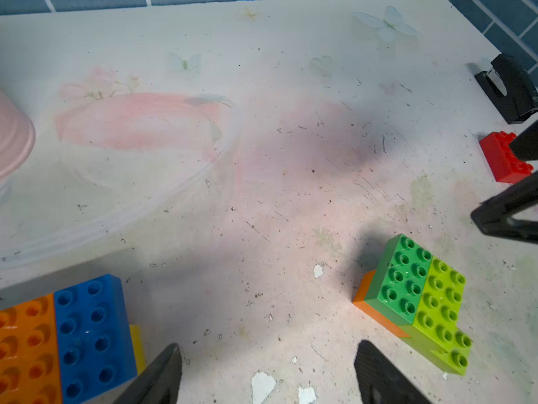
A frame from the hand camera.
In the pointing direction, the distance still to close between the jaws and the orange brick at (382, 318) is 0.074 metres.
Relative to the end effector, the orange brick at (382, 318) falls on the right.
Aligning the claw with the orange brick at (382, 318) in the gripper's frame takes 0.097 metres to the right and 0.073 metres down.
